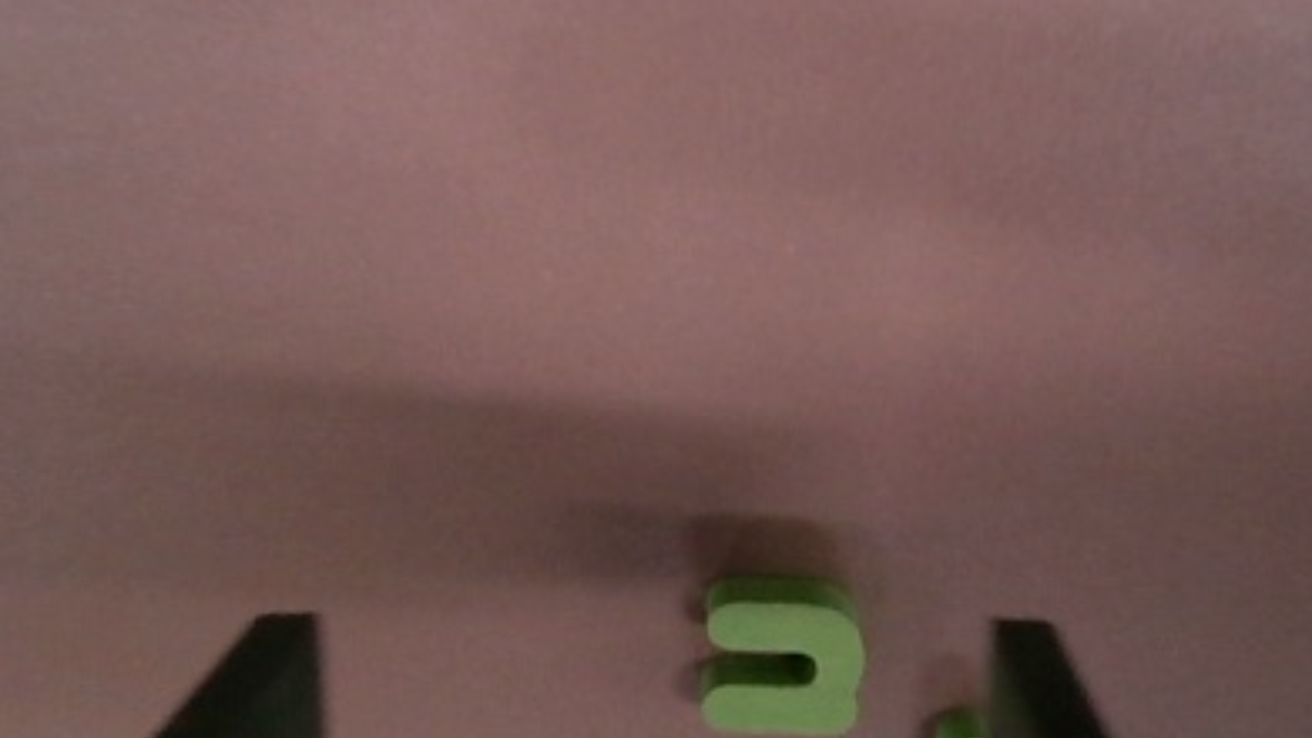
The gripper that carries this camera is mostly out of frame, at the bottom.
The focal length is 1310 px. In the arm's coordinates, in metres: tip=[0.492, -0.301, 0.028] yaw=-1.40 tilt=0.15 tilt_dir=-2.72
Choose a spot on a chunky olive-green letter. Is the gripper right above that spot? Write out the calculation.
Chunky olive-green letter: pixel (780, 652)
Spot straight below the gripper: (659, 563)
Error right in the picture ≈ 0.018 m
Error up in the picture ≈ -0.016 m
Picture right, in the arm's axes = (cos(yaw), sin(yaw)) = (cos(-1.40), sin(-1.40)) = (0.170, -0.985)
Picture up, in the arm's axes = (-sin(yaw), cos(yaw)) = (0.985, 0.170)
Move = error right × picture right + error up × picture up = 0.018 × (0.170, -0.985) + (-0.016) × (0.985, 0.170) = (-0.013, -0.020) m
Target = tip + move = (0.492, -0.301) + (-0.013, -0.020) = (0.479, -0.321) m
Distance to move = √((-0.013)² + (-0.020)²) = 0.024 m
Lined up (within 0.02 m)? 0.024 ≥ 0.02, so no
